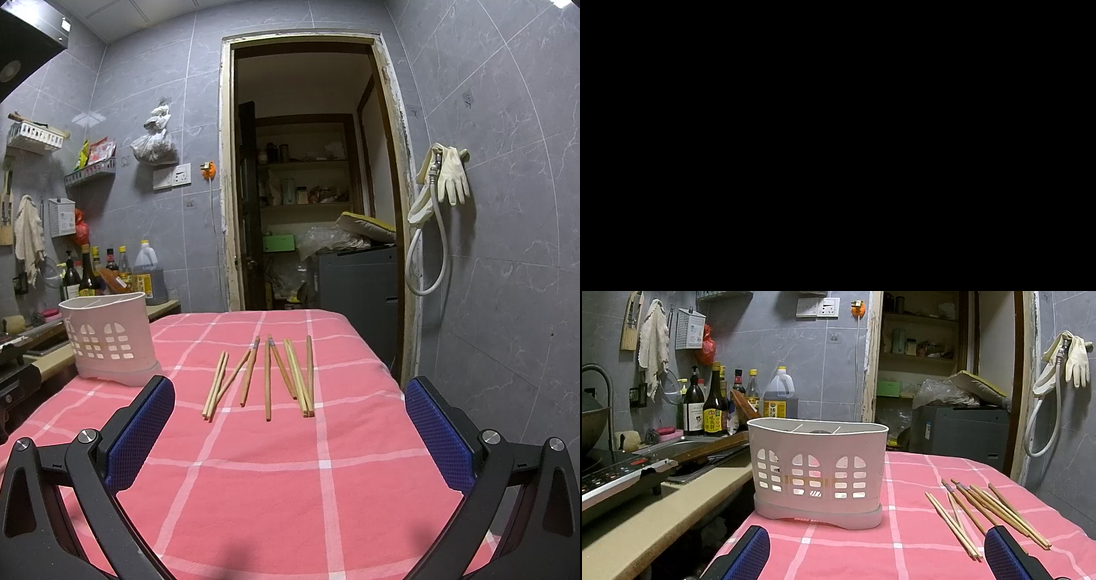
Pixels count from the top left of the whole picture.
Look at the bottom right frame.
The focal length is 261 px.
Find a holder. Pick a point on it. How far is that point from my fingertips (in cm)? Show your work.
Where the fingertips would meet: at (874, 522), depth ~ 13.1 cm
Holder: at (818, 474), depth ~ 30.7 cm
Ahead = object depth - fingertip depth = 30.7 - 13.1 = 17.6 cm
Right of the fingertips ~ -6.7 cm
Down from the fingertips ~ -1.1 cm
Distance = sqrt(ahead**2 + right**2 + down**2) = sqrt(17.6**2 + (-6.7)**2 + (-1.1)**2) = 18.9 cm
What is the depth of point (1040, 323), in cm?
89.6
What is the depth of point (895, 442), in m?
2.16
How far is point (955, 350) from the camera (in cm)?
214.7
